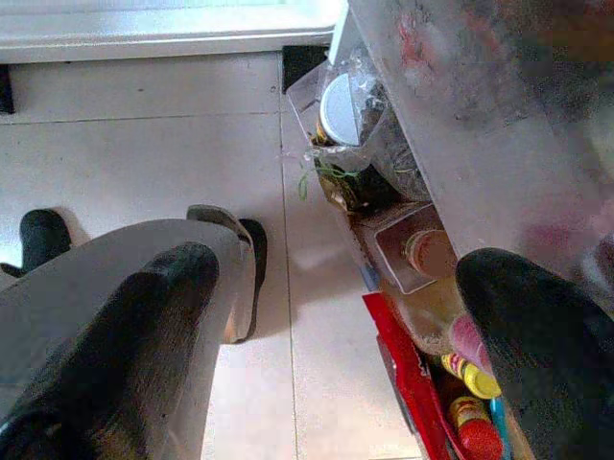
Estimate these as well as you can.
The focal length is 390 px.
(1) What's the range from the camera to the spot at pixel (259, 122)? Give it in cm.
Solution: 62 cm
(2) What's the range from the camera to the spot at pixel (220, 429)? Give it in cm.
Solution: 65 cm
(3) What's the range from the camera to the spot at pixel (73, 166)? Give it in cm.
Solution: 62 cm
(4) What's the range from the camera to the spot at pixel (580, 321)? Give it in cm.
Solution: 6 cm
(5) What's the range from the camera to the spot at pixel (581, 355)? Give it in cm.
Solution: 6 cm
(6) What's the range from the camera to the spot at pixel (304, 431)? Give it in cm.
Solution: 65 cm
